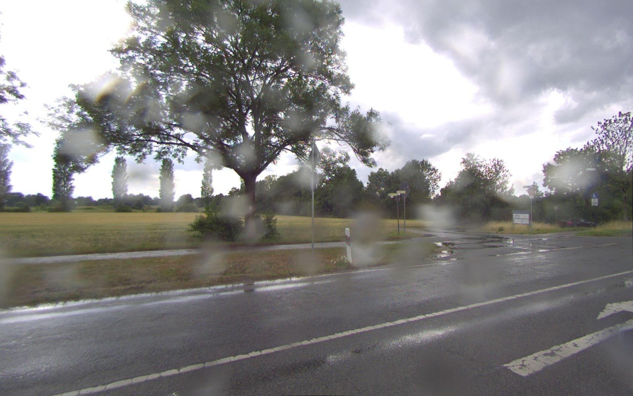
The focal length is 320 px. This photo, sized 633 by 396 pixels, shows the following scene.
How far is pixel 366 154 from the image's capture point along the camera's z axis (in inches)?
669

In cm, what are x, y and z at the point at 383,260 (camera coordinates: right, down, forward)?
(192, 171, 958)

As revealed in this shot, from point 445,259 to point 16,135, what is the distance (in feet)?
62.9

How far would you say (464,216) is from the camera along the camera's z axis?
165ft

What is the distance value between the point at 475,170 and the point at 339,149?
137 feet

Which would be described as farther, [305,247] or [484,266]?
[305,247]

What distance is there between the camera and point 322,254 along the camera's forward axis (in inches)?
434

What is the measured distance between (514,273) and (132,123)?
14520mm

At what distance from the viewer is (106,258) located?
9741 mm

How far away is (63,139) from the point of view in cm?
1283

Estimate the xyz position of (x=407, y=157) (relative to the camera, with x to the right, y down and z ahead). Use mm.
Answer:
(16871, -7842, 61974)

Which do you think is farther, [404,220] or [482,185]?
[482,185]

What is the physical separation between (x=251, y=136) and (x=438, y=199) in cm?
5496

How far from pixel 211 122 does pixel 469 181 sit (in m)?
44.6

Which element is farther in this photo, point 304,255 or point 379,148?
point 379,148

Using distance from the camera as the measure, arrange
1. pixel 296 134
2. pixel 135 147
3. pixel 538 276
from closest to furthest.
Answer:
pixel 538 276
pixel 296 134
pixel 135 147

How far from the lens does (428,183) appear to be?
62.8m

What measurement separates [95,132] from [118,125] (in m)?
0.90

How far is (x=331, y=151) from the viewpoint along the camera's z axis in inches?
843

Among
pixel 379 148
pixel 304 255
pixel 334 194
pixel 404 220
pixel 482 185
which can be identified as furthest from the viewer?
pixel 334 194

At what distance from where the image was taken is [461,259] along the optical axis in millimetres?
10301

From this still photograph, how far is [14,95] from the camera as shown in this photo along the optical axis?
1378 centimetres

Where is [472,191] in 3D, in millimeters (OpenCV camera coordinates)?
(22891, -1225, 48487)
